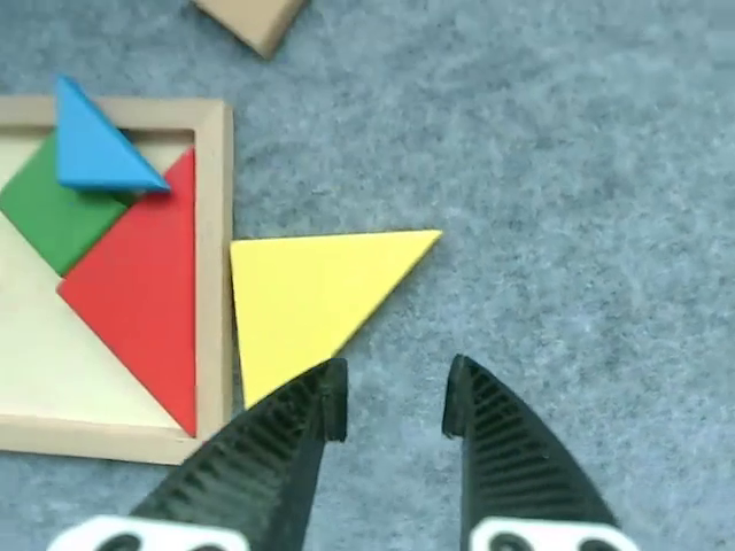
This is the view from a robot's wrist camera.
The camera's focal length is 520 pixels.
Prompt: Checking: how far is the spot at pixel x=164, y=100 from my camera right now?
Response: Estimated at 6.5 in.

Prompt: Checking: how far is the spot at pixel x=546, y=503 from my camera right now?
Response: Estimated at 3.2 in.

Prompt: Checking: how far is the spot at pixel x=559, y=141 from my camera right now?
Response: Estimated at 6.3 in.

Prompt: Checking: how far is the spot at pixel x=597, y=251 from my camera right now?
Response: Estimated at 6.3 in.

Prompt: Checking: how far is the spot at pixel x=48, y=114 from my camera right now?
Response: Estimated at 6.7 in.

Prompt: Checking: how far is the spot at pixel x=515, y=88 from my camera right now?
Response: Estimated at 6.3 in.

